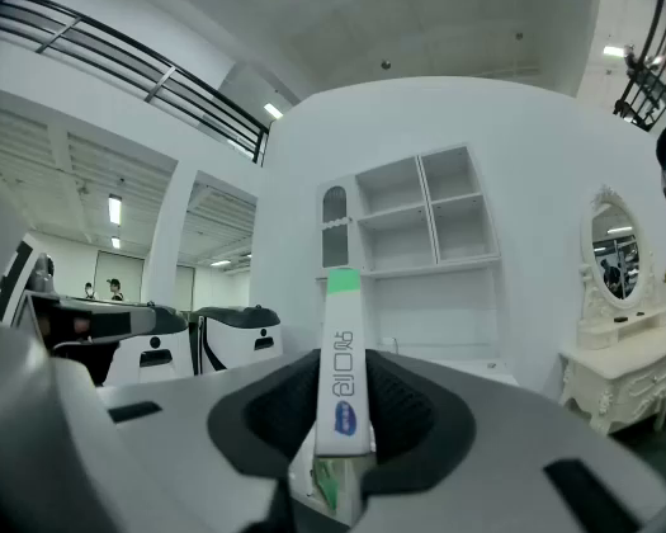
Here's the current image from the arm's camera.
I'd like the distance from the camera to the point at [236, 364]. 43.1 inches
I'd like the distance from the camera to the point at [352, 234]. 41.9 inches
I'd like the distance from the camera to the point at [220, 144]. 69.7 inches
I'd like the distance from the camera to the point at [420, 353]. 40.1 inches
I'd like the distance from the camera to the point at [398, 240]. 45.2 inches
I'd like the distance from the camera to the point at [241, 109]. 82.3 inches
